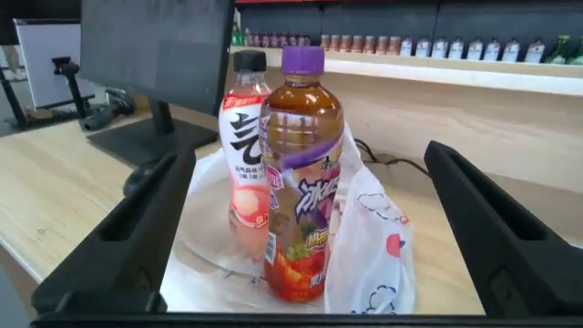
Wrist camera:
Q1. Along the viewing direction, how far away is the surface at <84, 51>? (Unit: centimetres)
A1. The depth is 74.6 centimetres.

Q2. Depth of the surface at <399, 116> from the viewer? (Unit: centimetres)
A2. The camera is 56.2 centimetres from the surface at <399, 116>.

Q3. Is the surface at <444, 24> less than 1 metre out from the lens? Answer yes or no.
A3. No

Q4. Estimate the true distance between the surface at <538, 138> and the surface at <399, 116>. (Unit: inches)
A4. I'd say 8.4 inches.

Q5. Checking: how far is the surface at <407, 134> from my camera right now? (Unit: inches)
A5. About 22.4 inches.

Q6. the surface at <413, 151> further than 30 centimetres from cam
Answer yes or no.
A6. Yes

